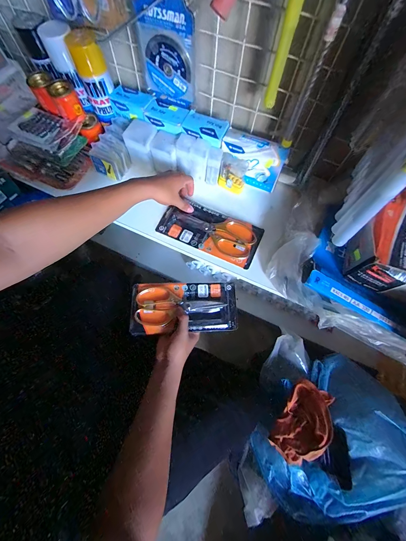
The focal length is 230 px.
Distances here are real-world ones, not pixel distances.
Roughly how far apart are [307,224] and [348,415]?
1.315 ft

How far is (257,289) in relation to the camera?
2.413ft

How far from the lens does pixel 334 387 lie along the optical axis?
1.616 feet

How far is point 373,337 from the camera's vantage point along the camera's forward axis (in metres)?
0.450

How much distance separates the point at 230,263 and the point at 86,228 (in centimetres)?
29.2

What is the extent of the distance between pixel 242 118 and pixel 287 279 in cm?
38.4

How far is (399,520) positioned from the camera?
1.447ft

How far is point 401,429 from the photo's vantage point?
0.444 meters

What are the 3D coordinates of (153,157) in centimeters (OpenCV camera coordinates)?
(-11.7, -26.4, 53.9)

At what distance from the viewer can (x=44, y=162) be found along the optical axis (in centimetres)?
55.1

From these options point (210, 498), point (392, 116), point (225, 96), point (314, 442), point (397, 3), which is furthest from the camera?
point (210, 498)

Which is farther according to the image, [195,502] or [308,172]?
[195,502]

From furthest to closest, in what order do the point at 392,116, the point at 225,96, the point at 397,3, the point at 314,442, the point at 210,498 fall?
the point at 210,498 → the point at 225,96 → the point at 314,442 → the point at 392,116 → the point at 397,3

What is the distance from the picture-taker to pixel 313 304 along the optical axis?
1.423ft

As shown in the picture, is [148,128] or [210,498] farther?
[210,498]

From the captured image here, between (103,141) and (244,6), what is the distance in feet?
1.208

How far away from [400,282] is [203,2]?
56.2 cm

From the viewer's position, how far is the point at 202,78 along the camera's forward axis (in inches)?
19.16

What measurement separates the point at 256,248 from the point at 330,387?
1.110 ft

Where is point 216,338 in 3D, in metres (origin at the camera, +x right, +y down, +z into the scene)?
(0.046, 0.229, 0.773)

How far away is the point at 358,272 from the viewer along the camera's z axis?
0.405m

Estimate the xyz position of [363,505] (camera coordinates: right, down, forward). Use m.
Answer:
(0.296, 0.432, 0.423)

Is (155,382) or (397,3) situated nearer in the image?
(397,3)
